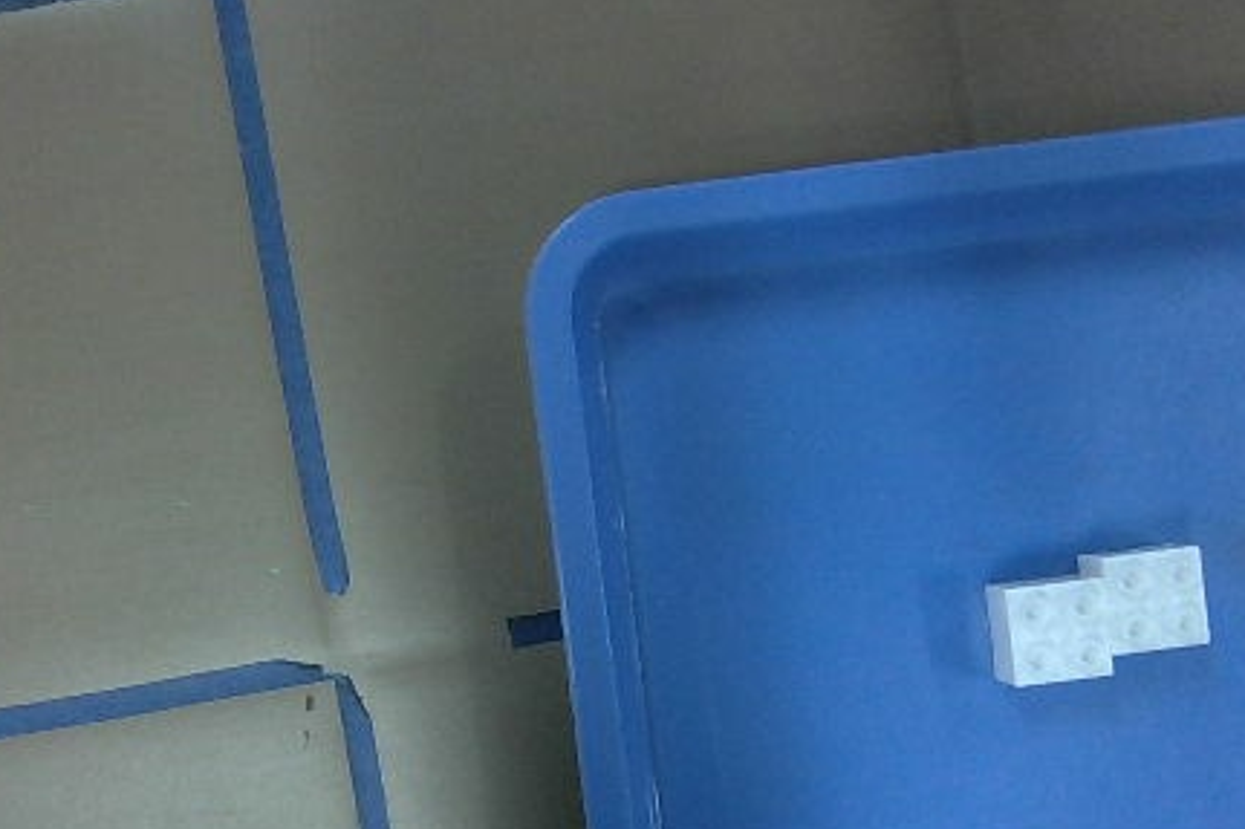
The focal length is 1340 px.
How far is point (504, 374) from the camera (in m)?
0.451
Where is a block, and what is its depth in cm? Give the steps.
Pixel: (1050, 636)
Edge pixels: (993, 637), (1105, 626)
Size in pixels = √((1105 − 993)² + (637 − 626)²) = 113 px
Real size ≈ 3.5 cm
Distance from the camera = focal length × real size ÷ size in pixels = 1340 × 3.5 ÷ 113 = 41.5 cm
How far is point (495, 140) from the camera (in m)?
0.449
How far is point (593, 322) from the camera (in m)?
0.445
